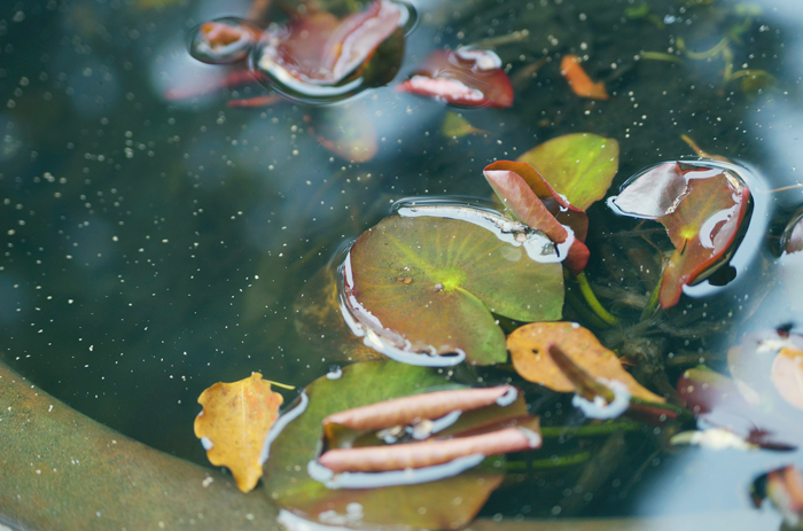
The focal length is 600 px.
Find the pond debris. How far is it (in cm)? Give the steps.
Location: (238, 426)
Edges: (238, 486), (241, 380)
Apparent span = √((241 − 238)² + (486 − 380)²) = 106 px
Actual span ≈ 4.9 cm
Distance from the camera = focal length × actual span ÷ apparent span = 600 × 4.9 ÷ 106 = 27.7 cm
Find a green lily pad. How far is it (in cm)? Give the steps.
Location: (450, 282)
Edges: (347, 287), (562, 278)
Apparent span = √((562 − 347)² + (287 − 278)²) = 215 px
Actual span ≈ 10.2 cm
Distance from the camera = focal length × actual span ÷ apparent span = 600 × 10.2 ÷ 215 = 28.5 cm
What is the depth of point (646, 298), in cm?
28.8
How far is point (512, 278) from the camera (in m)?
0.283
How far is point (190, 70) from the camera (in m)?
0.390
